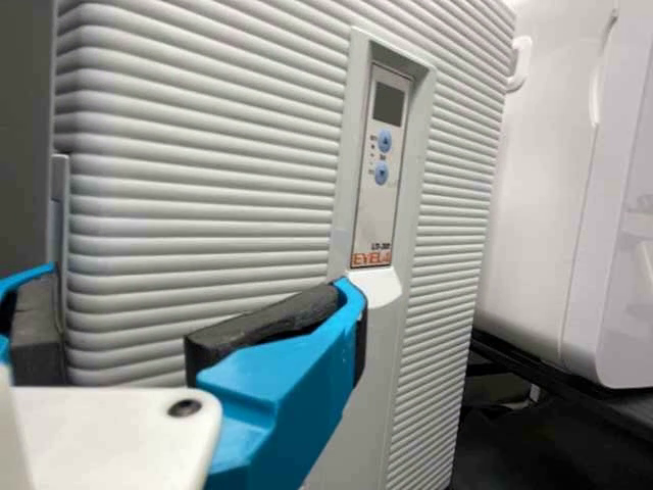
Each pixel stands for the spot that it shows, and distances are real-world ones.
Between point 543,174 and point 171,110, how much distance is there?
336 millimetres

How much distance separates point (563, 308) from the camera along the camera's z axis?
37.6cm

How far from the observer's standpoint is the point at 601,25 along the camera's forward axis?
1.201ft

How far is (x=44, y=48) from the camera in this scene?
174 millimetres

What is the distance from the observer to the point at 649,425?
0.323 meters

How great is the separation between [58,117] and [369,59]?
0.515 ft

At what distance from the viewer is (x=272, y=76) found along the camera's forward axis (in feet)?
0.683

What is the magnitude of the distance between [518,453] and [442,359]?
224 millimetres

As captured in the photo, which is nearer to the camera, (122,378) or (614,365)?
(122,378)

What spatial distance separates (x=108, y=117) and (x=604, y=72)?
1.200ft

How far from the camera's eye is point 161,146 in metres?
0.177

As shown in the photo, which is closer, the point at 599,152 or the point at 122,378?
the point at 122,378

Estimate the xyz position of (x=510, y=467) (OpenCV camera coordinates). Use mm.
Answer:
(191, 230, 470)

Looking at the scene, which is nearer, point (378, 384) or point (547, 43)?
point (378, 384)

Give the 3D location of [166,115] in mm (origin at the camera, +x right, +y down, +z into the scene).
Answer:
(-60, -48, 177)

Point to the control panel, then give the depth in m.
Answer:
(382, 162), 0.274 m

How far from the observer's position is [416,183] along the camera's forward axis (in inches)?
11.81

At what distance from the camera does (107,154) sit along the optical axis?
0.166 m
